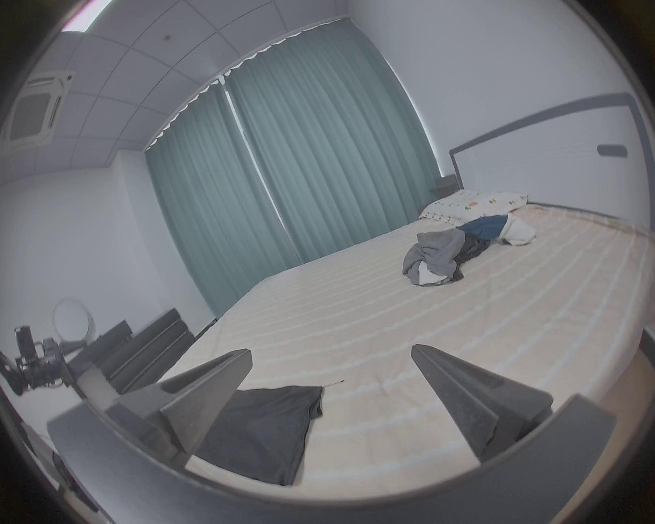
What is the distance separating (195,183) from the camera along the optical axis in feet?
5.678

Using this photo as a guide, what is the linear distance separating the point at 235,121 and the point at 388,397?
7.894 ft

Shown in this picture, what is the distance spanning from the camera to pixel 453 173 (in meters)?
1.255

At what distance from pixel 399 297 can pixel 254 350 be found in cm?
53.4

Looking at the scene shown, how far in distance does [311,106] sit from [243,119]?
0.752m

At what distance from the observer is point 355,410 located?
0.258 metres

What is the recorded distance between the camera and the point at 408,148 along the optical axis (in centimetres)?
143.4

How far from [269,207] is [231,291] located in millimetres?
1204

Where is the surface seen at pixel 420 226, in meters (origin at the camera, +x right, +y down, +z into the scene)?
(0.657, -0.251, 1.139)

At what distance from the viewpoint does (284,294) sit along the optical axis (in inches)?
40.38

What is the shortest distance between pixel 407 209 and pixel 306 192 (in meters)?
1.027

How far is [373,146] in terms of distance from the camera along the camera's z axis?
1.461 m

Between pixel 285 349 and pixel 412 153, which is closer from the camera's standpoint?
pixel 285 349

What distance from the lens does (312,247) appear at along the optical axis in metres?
1.837

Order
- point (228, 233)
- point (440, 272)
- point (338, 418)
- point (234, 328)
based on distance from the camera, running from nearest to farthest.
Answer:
1. point (338, 418)
2. point (440, 272)
3. point (234, 328)
4. point (228, 233)

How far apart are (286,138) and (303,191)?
0.579 m

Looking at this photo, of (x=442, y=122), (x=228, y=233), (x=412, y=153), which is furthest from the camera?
(x=228, y=233)

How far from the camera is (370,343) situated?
0.409 meters

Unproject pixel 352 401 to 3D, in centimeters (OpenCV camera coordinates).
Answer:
(4.8, 26.2, 28.1)

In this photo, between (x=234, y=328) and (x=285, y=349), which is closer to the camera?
(x=285, y=349)

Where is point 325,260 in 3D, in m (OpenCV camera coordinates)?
(-0.007, -0.014, 1.382)

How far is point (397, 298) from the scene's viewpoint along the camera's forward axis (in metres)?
0.533

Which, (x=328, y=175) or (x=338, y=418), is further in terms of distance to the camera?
(x=328, y=175)
